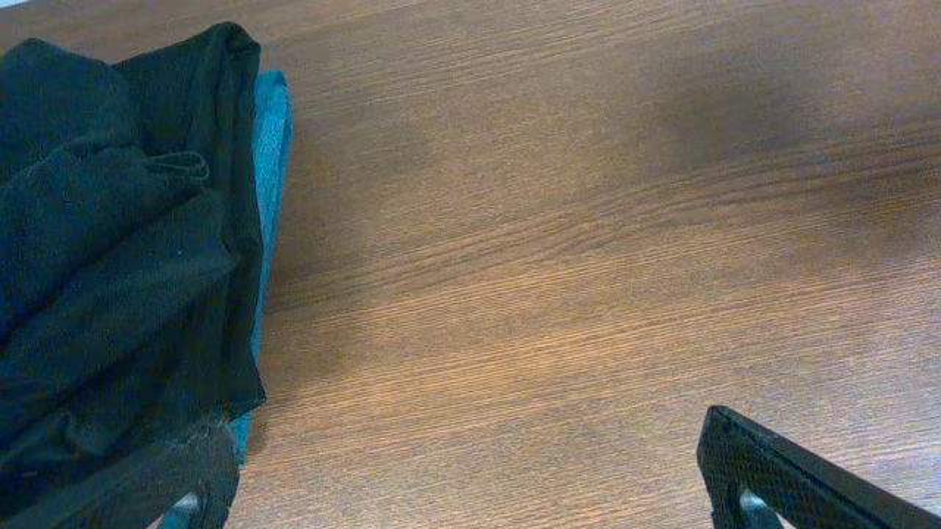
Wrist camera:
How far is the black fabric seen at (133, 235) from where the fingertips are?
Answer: around 213 millimeters
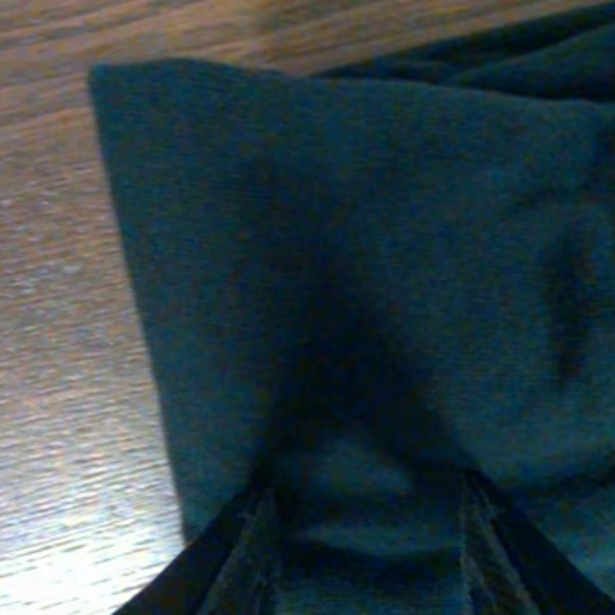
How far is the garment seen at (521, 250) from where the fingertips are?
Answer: around 55 millimeters
